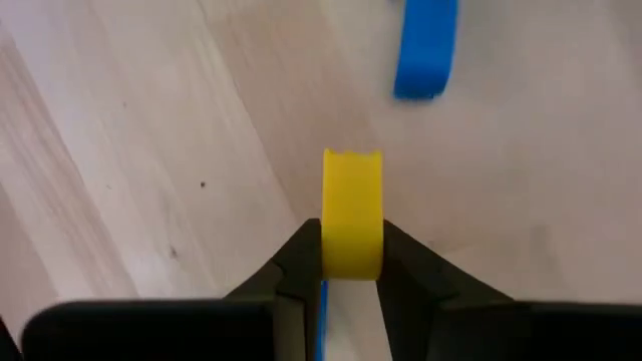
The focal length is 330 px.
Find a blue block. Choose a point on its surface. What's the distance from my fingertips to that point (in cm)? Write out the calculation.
Where the fingertips would meet: pixel (351, 237), depth: about 10.9 cm
Blue block: pixel (426, 50), depth: about 10.4 cm
Ahead = object depth - fingertip depth = 10.4 - 10.9 = -0.5 cm
Right of the fingertips: about 2.4 cm
Down from the fingertips: about -6.1 cm
Total distance = sqrt(ahead^2 + right^2 + down^2) = sqrt((-0.5)^2 + 2.4^2 + (-6.1)^2) = 6.6 cm
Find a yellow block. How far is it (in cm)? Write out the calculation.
Location: (353, 210)
Edges: (352, 152), (352, 278)
Span in pixels = 278 - 152 = 126 px
Actual span: about 3.5 cm
Distance = focal length * actual span / span in pixels = 330 * 3.5 / 126 = 9.2 cm
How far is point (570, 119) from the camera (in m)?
0.121
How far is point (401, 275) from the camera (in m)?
0.076
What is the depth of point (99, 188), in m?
0.156
